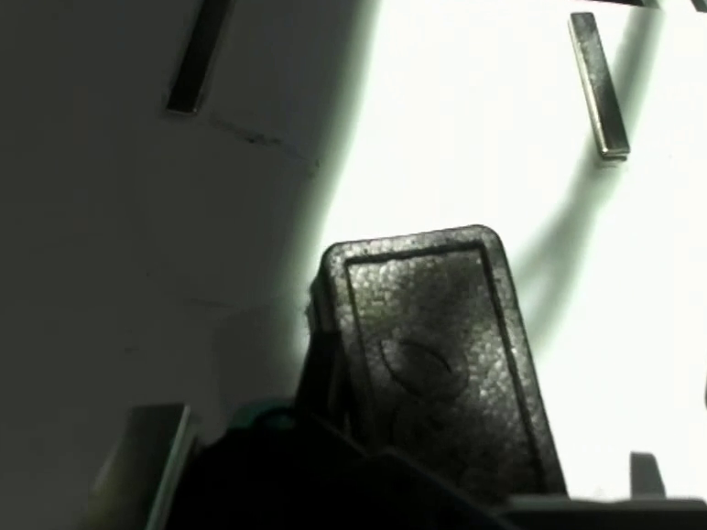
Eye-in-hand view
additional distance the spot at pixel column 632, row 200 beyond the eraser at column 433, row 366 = 0.04 m
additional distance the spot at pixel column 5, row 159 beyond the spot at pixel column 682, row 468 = 0.04 m
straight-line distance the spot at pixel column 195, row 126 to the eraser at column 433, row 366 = 0.12 m
